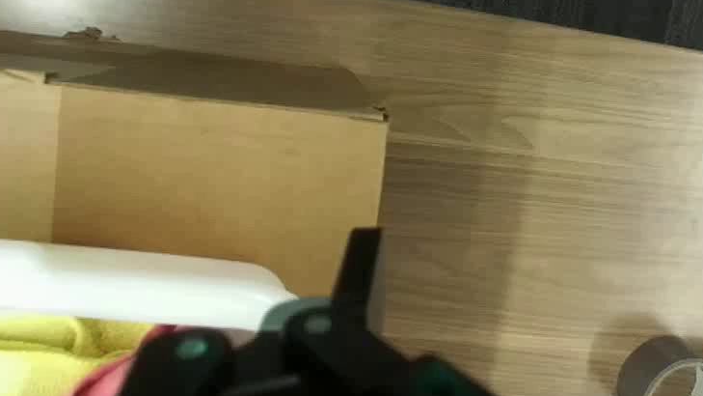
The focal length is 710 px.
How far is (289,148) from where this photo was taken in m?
0.322

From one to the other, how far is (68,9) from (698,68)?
505 mm

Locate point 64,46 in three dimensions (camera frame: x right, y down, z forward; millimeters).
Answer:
(-185, -99, 484)

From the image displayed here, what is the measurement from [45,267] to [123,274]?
0.070ft

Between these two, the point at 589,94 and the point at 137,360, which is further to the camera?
the point at 589,94

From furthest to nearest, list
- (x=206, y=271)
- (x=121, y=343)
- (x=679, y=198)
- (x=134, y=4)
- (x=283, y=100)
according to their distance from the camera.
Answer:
(x=679, y=198) > (x=134, y=4) > (x=283, y=100) > (x=121, y=343) > (x=206, y=271)

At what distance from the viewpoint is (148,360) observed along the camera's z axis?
0.109 metres

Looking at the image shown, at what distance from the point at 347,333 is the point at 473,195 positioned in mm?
489

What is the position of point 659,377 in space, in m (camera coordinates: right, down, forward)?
(0.261, 0.153, 0.582)

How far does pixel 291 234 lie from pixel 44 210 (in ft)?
0.334

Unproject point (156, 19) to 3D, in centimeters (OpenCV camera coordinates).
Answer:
(-14.4, -13.4, 54.5)

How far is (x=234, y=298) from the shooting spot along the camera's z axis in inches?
9.16

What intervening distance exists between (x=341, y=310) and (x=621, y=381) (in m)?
0.586

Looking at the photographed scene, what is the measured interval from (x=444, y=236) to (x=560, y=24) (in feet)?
2.733

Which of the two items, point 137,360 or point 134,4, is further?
point 134,4

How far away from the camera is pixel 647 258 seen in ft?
2.012

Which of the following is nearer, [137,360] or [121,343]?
[137,360]

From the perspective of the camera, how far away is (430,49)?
562 mm

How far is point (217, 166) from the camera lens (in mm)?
320

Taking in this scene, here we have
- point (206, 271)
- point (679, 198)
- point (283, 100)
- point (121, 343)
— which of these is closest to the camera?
point (206, 271)

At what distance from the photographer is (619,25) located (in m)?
1.285

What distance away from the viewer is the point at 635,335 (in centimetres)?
63.0

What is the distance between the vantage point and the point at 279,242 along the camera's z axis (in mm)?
329
